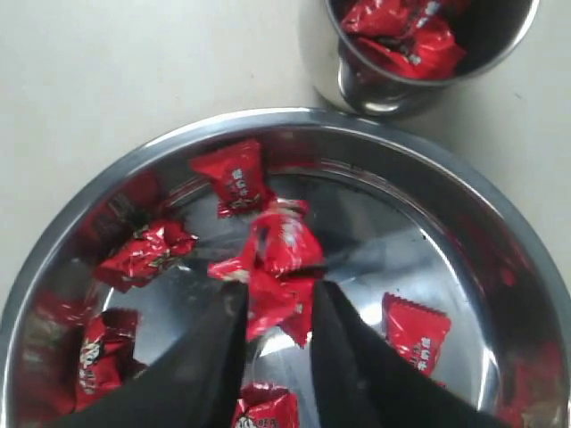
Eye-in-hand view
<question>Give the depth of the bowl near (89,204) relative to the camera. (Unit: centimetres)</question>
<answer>16.8 cm.</answer>
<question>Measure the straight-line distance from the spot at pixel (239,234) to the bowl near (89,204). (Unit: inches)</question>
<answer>2.6 in.</answer>
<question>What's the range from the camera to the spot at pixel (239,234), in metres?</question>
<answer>0.203 m.</answer>
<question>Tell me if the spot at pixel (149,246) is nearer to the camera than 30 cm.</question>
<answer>Yes.</answer>
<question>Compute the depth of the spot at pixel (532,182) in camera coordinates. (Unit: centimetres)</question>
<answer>20.7 cm.</answer>
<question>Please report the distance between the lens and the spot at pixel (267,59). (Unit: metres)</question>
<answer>0.202 m.</answer>
